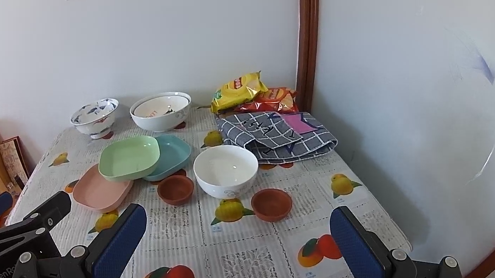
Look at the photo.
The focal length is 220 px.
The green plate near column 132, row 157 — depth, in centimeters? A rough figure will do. 47cm
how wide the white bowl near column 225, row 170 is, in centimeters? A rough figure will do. 12cm
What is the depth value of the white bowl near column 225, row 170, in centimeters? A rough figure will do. 45cm
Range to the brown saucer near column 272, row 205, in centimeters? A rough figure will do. 38cm
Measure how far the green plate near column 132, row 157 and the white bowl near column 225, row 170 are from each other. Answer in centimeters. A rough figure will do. 22cm
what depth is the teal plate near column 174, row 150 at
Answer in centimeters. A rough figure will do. 54cm
